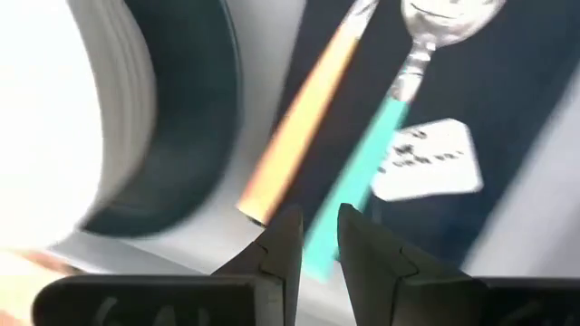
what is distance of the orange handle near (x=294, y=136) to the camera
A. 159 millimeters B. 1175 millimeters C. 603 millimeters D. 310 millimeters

A

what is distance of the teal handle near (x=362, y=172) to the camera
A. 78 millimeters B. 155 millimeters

B

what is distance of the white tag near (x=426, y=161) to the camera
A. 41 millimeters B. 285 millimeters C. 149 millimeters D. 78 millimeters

C

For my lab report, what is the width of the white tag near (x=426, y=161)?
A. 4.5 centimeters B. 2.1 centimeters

A

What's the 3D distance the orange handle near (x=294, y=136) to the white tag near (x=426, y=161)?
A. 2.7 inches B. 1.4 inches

A

